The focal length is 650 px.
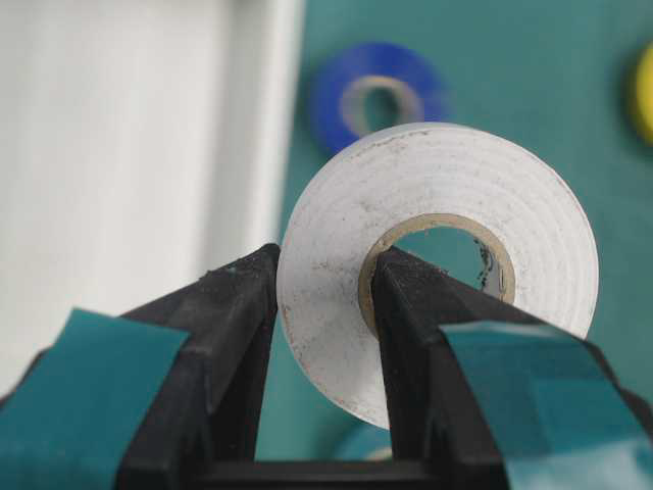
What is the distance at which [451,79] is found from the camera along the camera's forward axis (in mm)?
383

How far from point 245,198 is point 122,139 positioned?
0.08 m

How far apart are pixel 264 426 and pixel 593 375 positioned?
325mm

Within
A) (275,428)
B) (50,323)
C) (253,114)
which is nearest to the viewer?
(50,323)

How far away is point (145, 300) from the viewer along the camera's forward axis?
0.420 ft

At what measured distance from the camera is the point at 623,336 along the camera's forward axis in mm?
98

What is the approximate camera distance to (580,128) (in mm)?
388

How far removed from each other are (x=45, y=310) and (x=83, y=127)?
0.938 ft

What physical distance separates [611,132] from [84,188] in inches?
12.37

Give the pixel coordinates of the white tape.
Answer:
(439, 265)

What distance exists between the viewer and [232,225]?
0.38 metres

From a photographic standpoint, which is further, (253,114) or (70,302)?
(253,114)

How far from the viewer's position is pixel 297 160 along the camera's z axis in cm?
38.3

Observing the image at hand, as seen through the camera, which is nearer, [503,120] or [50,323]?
[50,323]

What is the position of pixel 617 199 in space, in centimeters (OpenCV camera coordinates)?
(18.2, -2.5, 39.2)

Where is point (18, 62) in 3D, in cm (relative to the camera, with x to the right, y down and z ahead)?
(-17.1, -10.2, 37.0)

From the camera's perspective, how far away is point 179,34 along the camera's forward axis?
37.4cm

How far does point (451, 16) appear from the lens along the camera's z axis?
1.250ft
